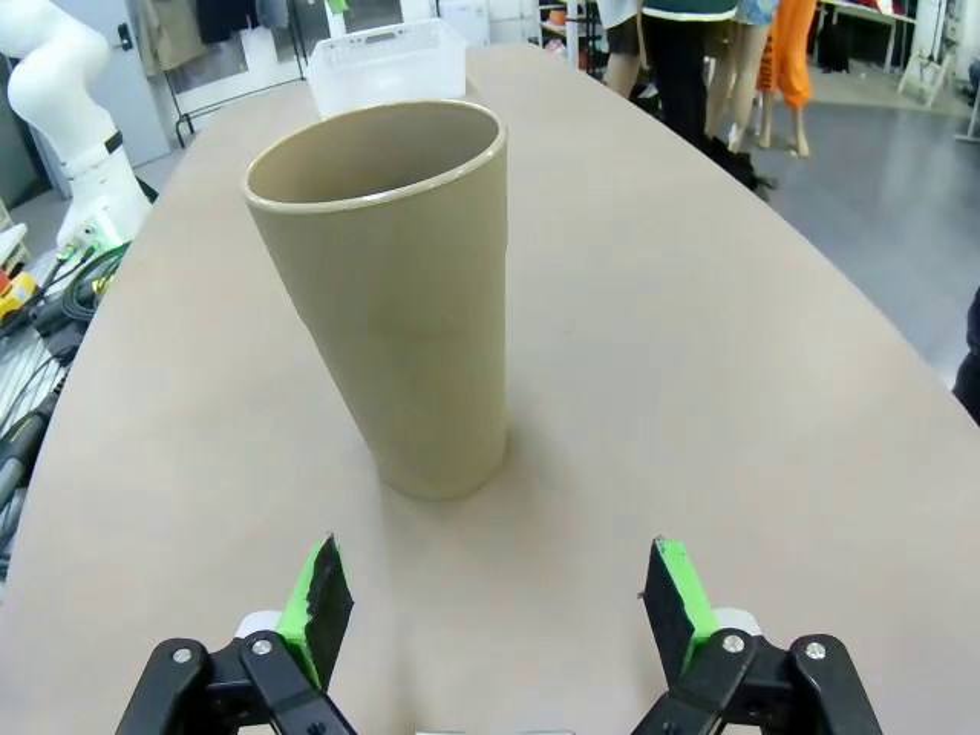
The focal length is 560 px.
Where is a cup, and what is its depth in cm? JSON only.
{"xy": [401, 293], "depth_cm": 16.1}
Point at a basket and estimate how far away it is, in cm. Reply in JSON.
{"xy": [386, 63], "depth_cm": 58.4}
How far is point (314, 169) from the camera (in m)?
0.192
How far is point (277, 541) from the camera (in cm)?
24.9
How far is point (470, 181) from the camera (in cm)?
14.8
